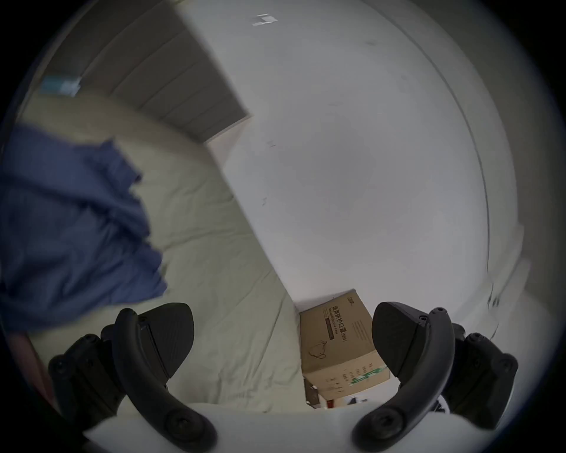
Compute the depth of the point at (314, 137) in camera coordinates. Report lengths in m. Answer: Close to 1.013 metres.
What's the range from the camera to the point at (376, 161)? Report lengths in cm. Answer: 102.4 centimetres, roughly.
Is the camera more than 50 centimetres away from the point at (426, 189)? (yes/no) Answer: Yes.
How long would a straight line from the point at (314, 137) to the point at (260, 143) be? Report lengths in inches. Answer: About 14.5 inches, straight-line.
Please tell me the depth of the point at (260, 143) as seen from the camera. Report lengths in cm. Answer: The point at (260, 143) sits about 103.1 centimetres away.
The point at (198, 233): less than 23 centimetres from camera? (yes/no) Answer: No.
